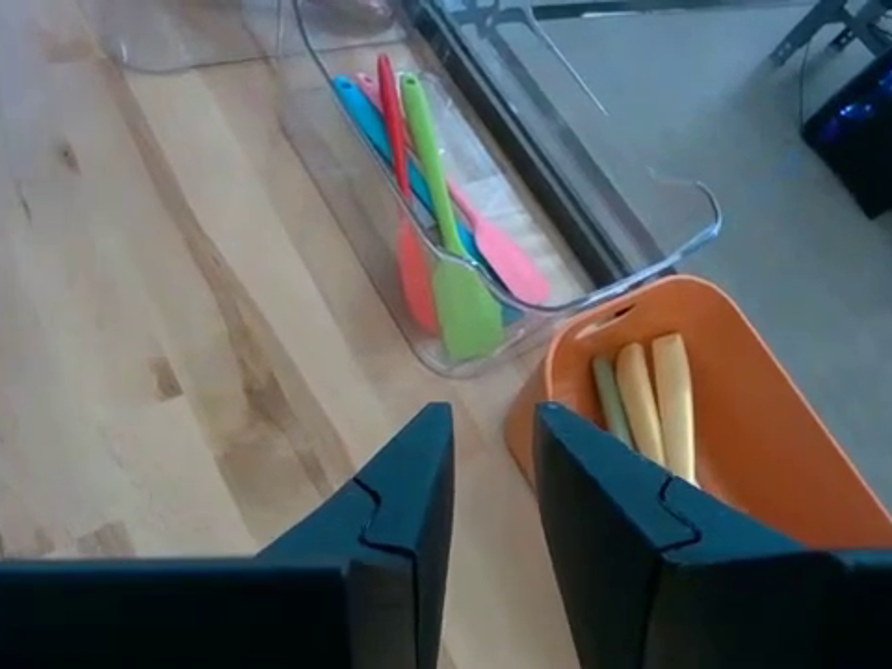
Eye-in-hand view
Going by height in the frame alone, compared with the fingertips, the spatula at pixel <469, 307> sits higher.
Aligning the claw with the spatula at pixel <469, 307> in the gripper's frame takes 0.3 cm right and 6.0 cm down.
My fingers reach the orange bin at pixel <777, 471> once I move 17.9 cm right, 14.1 cm down and 19.9 cm forward.
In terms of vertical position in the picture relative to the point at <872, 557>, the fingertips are further up.
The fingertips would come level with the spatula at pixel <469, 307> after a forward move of 25.2 cm.
